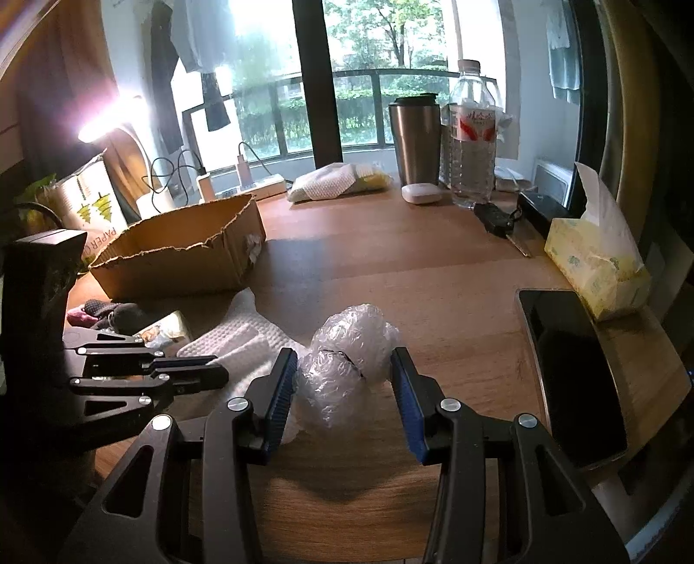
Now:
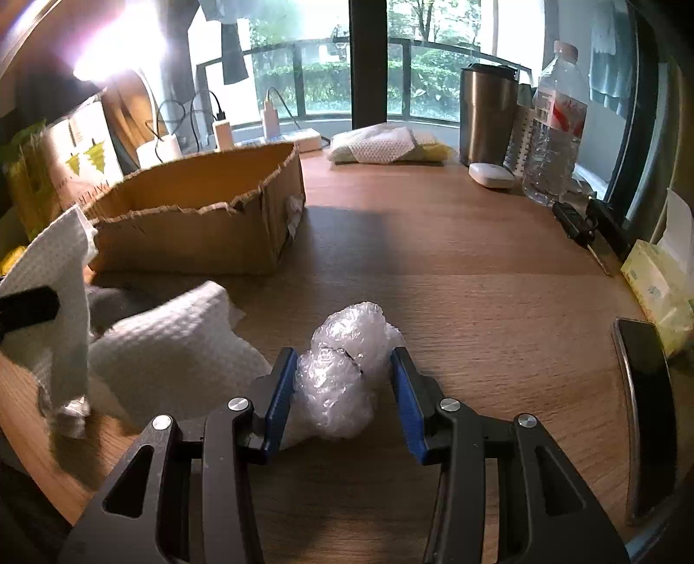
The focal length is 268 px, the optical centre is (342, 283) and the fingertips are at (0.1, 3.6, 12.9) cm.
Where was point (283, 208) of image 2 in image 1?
[243, 243]
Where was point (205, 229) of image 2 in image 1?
[190, 260]
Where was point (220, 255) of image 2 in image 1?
[201, 278]
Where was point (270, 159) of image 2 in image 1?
[234, 208]
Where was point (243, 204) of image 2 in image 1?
[212, 243]
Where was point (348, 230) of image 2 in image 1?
[295, 254]
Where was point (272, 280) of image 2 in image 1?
[237, 293]
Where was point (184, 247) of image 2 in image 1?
[177, 273]
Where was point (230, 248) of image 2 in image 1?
[207, 272]
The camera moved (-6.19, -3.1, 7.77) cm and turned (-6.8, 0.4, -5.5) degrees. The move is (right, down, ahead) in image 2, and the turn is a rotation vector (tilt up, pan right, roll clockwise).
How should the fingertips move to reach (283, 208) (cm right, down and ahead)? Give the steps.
Match in image 1: (243, 243)
Lens distortion: too large to triangulate
Depth by eye ≈ 19.9 cm
Right of the camera ≈ -4.6 cm
Down from the camera ≈ -5.8 cm
From the fingertips = (right, down, depth) - fingertips = (-4.6, -5.8, 19.9) - (0.1, 3.6, 12.9) = (-4.7, -9.4, 7.0) cm
Between the fingers? no
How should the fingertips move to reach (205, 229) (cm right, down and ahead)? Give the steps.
Match in image 1: (190, 260)
Lens distortion: large, but it mostly cancels out here
Corrected for the turn = (190, 260) rotated by (6.8, -0.4, 5.5) degrees = (189, 212)
Parallax in y = 212 - 229 = -17 px
Pixels from centre = 212 - 283 = -71 px
Depth = (focal length · move down - pixels from centre · move ahead) / parallax = (268 · (-3.1) - (-71) · 7.77) / (-17) = (-830.8 - (-551.67)) / (-17) = -279.13 / (-17) = 16.4 cm
Right of the camera ≈ -9.4 cm
Down from the camera ≈ -3.7 cm
From the fingertips = (right, down, depth) - fingertips = (-9.4, -3.7, 16.4) - (0.1, 3.6, 12.9) = (-9.5, -7.3, 3.5) cm
Between the fingers? no
